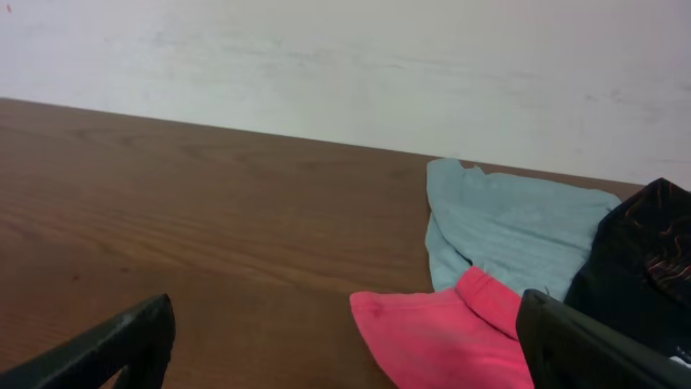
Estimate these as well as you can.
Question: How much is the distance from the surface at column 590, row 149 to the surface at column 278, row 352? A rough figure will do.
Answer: Around 57 centimeters, point to point.

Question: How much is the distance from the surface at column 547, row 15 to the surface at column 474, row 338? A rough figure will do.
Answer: Around 45 centimeters, point to point.

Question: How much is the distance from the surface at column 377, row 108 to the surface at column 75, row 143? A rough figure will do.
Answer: Around 48 centimeters, point to point.

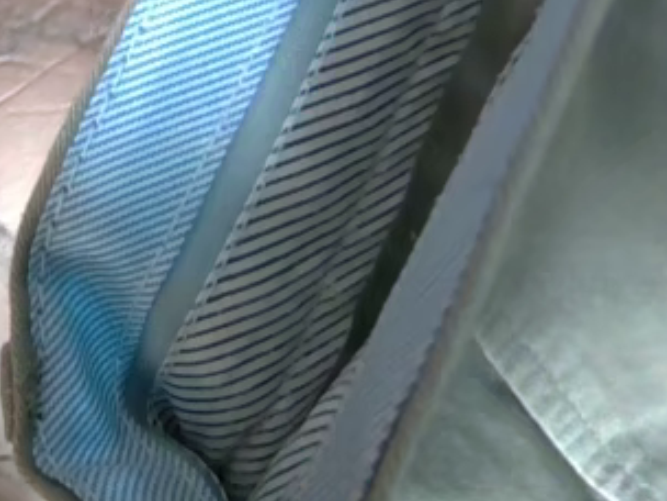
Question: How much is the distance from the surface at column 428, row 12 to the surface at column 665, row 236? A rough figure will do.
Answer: Around 7 centimeters, point to point.

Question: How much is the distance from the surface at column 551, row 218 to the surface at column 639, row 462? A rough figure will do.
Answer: Around 6 centimeters, point to point.

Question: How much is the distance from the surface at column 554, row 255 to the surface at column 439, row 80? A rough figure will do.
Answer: Around 5 centimeters, point to point.

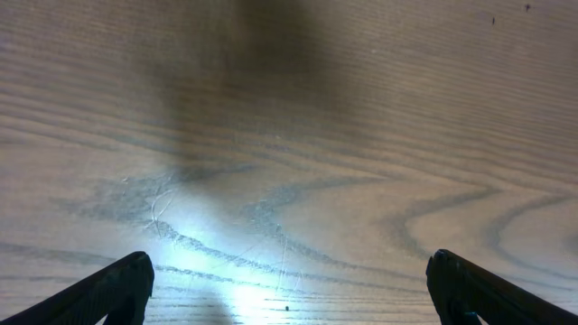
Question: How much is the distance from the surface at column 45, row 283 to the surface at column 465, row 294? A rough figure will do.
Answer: Around 24 centimeters, point to point.

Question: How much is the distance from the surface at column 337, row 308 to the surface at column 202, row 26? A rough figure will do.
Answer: Around 24 centimeters, point to point.

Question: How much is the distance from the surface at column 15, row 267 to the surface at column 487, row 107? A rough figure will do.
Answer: Around 37 centimeters, point to point.

